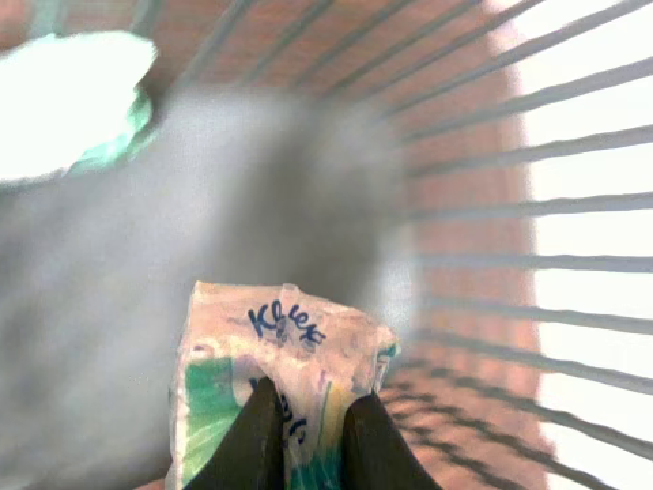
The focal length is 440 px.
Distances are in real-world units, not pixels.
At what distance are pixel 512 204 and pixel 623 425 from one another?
0.459 ft

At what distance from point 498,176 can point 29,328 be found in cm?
29.6

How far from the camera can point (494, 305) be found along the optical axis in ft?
1.024

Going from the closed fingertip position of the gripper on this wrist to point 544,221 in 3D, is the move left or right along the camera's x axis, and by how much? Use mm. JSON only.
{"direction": "right", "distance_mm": 140}

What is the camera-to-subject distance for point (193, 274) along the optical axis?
27.7cm

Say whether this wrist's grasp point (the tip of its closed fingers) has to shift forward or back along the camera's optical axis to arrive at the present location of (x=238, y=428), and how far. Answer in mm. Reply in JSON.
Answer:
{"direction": "back", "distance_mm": 23}

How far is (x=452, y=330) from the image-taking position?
33.8 cm

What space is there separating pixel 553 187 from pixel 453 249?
0.084 metres

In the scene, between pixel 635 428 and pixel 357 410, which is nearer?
pixel 357 410

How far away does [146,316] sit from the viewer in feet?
0.856

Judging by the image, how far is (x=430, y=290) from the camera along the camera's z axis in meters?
0.351

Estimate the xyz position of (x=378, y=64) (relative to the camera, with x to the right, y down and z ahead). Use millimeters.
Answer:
(34, -118, 291)

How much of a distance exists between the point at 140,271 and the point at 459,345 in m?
0.230

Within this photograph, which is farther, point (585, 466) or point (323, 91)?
point (323, 91)

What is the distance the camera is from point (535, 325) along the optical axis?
0.953 ft

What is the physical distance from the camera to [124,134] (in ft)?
0.742

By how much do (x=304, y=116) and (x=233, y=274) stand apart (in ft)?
0.405

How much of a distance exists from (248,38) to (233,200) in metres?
0.101

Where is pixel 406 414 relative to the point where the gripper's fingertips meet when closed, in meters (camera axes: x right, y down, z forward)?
(0.061, 0.085, 0.218)

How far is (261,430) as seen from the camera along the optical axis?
2.81 inches

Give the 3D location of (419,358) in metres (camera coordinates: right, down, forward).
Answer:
(0.072, 0.089, 0.349)

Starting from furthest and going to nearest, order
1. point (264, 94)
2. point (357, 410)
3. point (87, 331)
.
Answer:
point (264, 94) > point (87, 331) > point (357, 410)

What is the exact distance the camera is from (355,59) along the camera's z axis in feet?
0.924

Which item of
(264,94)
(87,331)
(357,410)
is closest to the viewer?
(357,410)

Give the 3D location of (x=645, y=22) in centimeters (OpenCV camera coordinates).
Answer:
(15.3, -10.7, 21.9)

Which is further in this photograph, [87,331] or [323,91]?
[323,91]

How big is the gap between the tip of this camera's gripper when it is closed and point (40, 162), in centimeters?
18.2
